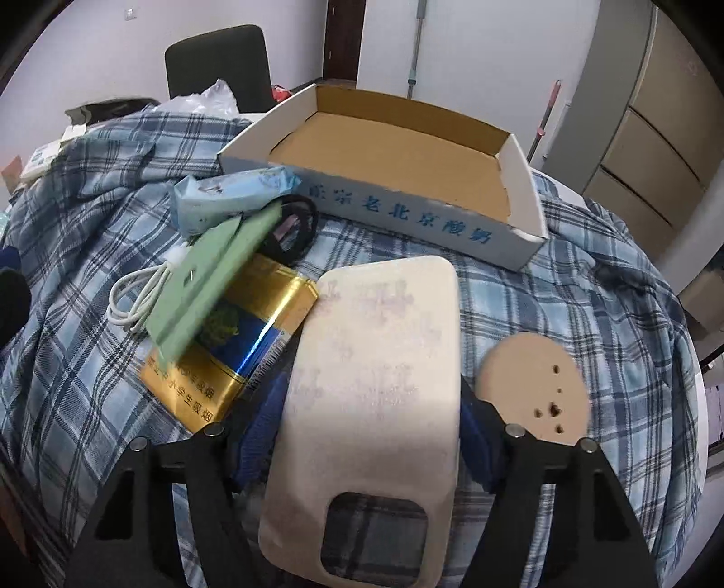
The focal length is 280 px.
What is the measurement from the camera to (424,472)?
76mm

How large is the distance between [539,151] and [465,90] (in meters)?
0.456

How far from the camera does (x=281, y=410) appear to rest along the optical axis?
9.8 cm

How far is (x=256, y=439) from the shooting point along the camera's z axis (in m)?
0.077

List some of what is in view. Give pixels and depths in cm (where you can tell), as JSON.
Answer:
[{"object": "blue tissue pack", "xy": [226, 194], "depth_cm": 14.0}, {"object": "coiled white cable", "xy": [135, 298]}, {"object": "gold cigarette box", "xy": [235, 357], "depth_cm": 10.2}, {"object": "empty cardboard tray", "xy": [525, 217], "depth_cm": 18.3}, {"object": "pale beige phone case", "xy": [375, 362], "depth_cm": 10.2}]

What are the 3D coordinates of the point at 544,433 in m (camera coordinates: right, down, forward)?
(0.092, 0.066, 0.105)

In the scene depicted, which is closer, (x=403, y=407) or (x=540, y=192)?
(x=403, y=407)

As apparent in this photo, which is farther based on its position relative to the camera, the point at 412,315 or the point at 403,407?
the point at 412,315

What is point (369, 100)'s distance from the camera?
0.256 metres

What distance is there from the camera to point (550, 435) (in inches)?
4.12

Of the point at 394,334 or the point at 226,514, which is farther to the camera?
the point at 394,334

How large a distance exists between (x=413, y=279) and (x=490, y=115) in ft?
4.160

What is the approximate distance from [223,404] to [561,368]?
172mm

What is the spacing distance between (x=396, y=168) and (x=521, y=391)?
20.4 centimetres

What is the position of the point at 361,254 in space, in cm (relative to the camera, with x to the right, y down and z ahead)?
(0.1, -3.0, 17.3)

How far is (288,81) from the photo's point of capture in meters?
2.300

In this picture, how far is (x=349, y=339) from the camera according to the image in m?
0.111

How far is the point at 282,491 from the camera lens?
0.081 meters
